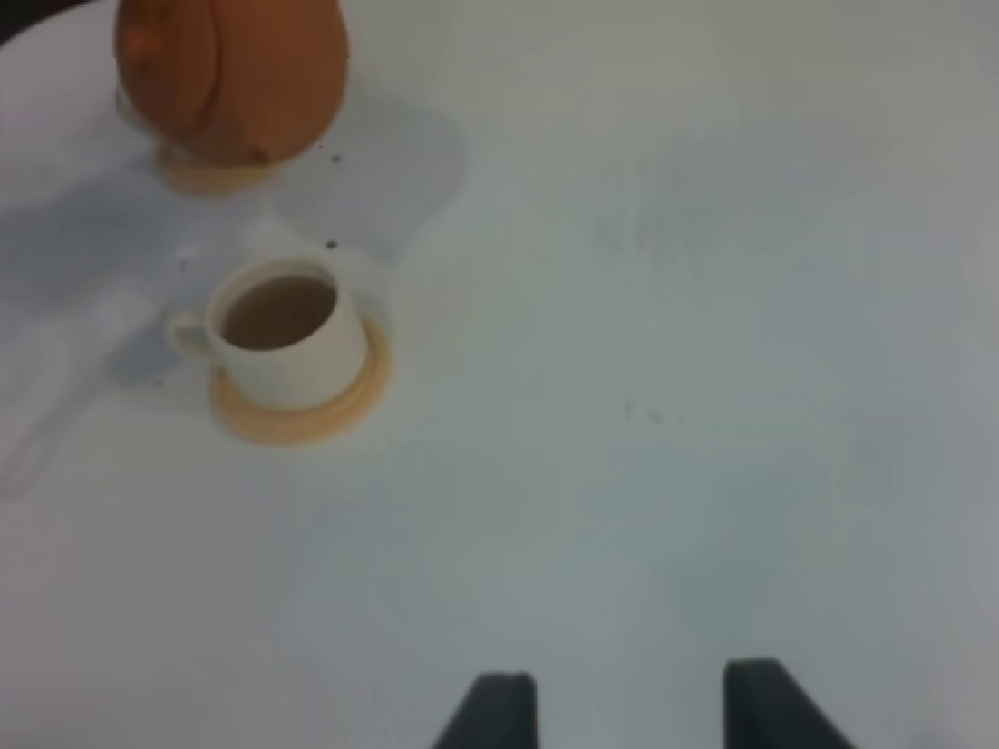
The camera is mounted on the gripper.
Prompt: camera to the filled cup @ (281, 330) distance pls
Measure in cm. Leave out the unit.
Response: 47.3

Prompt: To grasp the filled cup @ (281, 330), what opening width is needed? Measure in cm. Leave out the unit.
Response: 5.9

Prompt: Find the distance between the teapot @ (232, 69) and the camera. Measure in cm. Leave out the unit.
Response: 40.1

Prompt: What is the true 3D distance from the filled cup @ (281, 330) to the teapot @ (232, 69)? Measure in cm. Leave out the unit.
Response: 11.3

